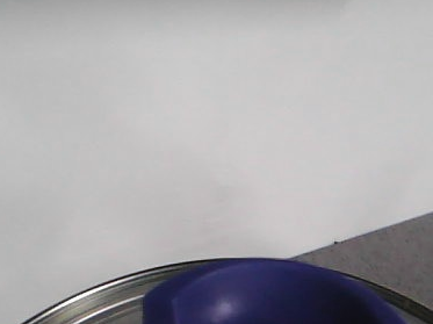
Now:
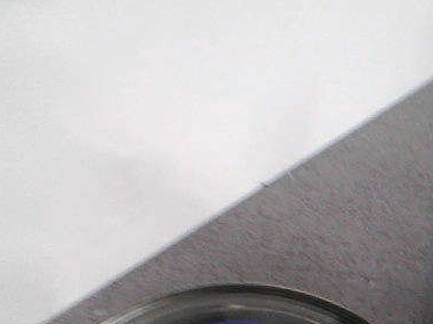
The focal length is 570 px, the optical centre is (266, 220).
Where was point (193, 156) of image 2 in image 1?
[286, 200]
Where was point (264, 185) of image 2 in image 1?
[335, 242]
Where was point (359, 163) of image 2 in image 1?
out of view
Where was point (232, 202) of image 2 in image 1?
[305, 252]
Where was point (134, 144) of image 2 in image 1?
[240, 176]
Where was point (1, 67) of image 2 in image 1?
[155, 81]
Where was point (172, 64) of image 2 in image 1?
[294, 112]
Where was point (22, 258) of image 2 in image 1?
[114, 254]
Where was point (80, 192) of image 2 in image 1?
[182, 207]
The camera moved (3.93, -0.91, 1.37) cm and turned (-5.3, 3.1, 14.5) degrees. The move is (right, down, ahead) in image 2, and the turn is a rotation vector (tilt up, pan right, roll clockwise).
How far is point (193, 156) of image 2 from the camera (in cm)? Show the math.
Match in image 1: (286, 200)
Lens distortion: small
Without the rotation = (286, 200) rotated by (5.3, -3.1, -14.5) degrees = (243, 147)
Shift in x = 243 - 193 = 50 px
Pixels from centre = 243 - 266 = -23 px
Depth = (focal length * move right - pixels from centre * move ahead) / shift = (570 * 3.93 - (-23) * 1.37) / 50 = (2240.1 - (-31.51)) / 50 = 2271.61 / 50 = 45.4 cm
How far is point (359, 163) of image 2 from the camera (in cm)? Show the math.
Match in image 1: out of view, so can't triangulate
Estimated depth ~ 55.9 cm
